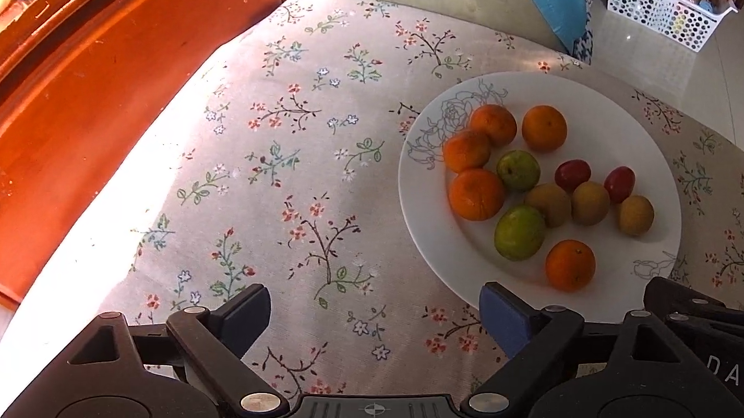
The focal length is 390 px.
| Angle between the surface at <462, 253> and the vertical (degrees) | 76 |
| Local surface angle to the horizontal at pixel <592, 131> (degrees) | 12 |
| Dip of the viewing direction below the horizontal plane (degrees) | 61 |
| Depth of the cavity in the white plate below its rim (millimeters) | 10 |
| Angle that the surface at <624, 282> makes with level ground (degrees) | 17 |
